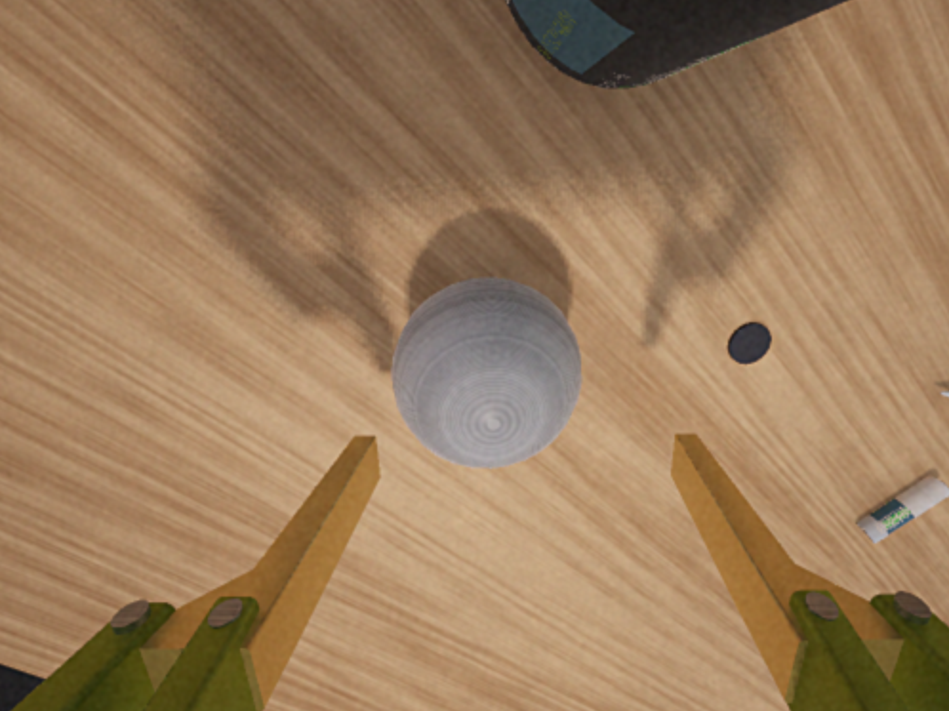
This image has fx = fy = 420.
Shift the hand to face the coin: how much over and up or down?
About 3.6 inches right and 0.6 inches up.

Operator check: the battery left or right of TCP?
Right, no doubt.

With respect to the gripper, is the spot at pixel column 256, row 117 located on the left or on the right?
From what I can see, left.

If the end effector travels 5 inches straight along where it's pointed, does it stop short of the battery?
no

